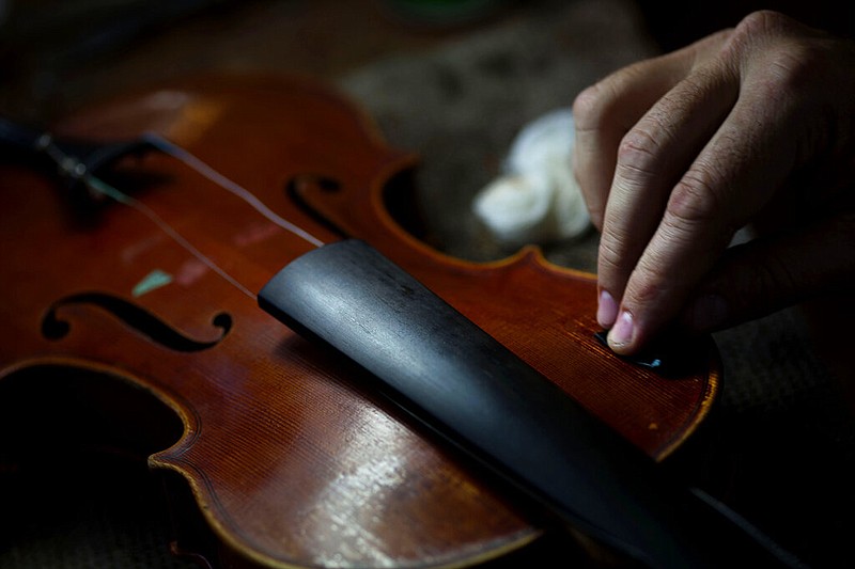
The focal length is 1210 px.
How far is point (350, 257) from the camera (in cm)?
41.7
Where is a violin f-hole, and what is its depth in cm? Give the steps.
Pixel: (131, 322)
Opposite edges: (48, 310), (226, 335)
Apparent span = √((226 - 48)² + (335 - 310)²) = 180 px
True span ≈ 6.8 cm
Distance = focal length · true span / apparent span = 1210 · 6.8 / 180 = 45.7 cm
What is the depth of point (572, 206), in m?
0.538
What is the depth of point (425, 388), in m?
0.372
